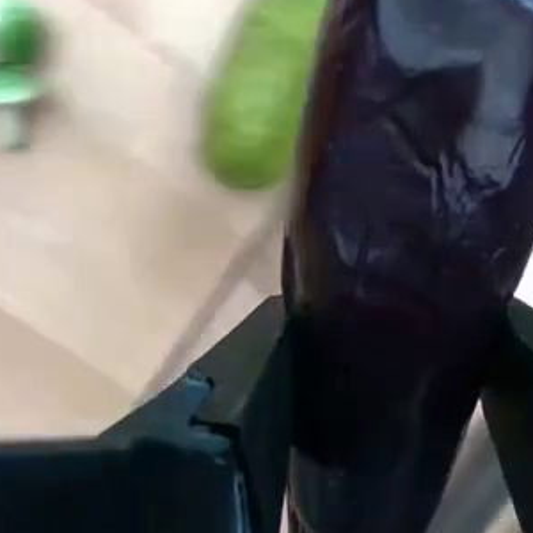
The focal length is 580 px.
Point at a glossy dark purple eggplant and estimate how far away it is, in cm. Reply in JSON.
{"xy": [468, 4], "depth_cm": 7.8}
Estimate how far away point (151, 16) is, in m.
0.270
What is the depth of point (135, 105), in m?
0.273
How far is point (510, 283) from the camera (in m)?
0.091
